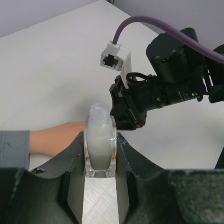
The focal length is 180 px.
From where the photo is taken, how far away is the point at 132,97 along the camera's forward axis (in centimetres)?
32.6

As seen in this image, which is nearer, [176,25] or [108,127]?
[108,127]

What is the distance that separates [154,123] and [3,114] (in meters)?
0.380

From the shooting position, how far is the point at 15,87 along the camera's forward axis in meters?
0.459

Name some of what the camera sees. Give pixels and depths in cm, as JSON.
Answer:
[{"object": "open bottle", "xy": [101, 140], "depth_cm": 11.3}]

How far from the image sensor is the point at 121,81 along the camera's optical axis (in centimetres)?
34.2

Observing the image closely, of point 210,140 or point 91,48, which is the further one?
point 91,48

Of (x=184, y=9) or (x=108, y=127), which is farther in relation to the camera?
(x=184, y=9)

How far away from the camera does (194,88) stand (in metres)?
0.269

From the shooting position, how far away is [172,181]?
36mm

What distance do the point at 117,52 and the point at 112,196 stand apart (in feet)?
0.922

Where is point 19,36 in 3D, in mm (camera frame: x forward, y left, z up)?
(564, 293, 239)

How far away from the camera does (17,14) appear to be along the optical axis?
1.778 feet

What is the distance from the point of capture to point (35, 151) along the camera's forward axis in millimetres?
353

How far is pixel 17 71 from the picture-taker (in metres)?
0.488

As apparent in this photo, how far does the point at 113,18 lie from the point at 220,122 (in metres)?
0.552

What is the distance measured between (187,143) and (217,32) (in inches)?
17.82

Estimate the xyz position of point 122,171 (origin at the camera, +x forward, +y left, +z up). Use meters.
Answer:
(0.090, -0.005, -0.029)
